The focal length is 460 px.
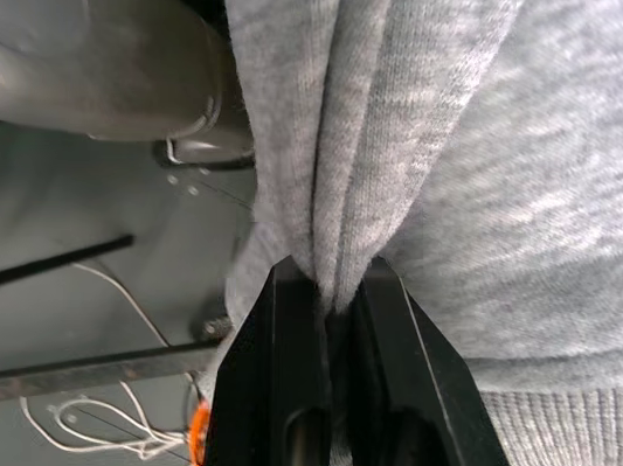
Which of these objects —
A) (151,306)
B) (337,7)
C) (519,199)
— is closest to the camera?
(337,7)

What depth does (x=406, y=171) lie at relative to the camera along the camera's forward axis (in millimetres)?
70

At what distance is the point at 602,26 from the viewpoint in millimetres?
81

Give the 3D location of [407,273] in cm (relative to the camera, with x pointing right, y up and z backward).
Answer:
(1.9, -0.8, -9.4)

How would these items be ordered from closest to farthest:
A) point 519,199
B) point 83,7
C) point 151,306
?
point 519,199 < point 83,7 < point 151,306

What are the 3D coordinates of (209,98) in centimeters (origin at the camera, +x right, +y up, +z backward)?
(-7.7, 10.2, -34.4)

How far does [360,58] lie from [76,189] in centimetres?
92.2

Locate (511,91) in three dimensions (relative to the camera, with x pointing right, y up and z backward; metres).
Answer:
(0.036, 0.025, -0.083)

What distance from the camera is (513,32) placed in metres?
0.079

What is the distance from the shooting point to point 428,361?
0.066 meters

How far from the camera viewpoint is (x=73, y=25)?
0.708ft

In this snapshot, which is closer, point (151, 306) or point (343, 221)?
point (343, 221)

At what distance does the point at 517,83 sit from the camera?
83 millimetres

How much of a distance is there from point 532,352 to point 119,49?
246 millimetres

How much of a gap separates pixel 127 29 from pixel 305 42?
225 mm

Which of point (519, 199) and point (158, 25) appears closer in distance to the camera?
point (519, 199)

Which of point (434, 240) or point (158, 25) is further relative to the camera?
point (158, 25)

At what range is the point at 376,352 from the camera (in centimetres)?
6.6

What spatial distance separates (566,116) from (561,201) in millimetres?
15

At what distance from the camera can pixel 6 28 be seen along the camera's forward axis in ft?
0.635

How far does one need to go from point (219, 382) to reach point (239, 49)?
54 millimetres

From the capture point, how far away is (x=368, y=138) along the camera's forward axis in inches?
2.66
